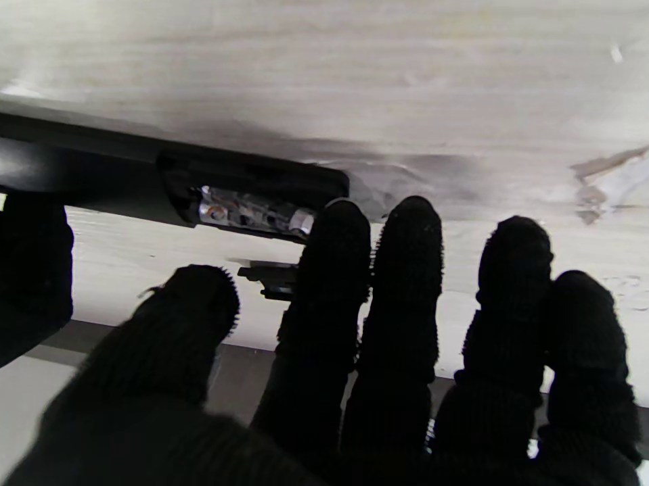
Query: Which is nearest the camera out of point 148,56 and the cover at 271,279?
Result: Pretty sure it's point 148,56.
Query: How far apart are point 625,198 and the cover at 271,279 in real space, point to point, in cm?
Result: I get 16.2 cm.
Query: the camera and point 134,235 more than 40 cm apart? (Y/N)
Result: N
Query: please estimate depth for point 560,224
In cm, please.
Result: It's roughly 11.0 cm from the lens.
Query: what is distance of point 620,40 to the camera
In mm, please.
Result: I'd estimate 60 mm.
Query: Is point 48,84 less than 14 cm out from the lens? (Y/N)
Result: Y
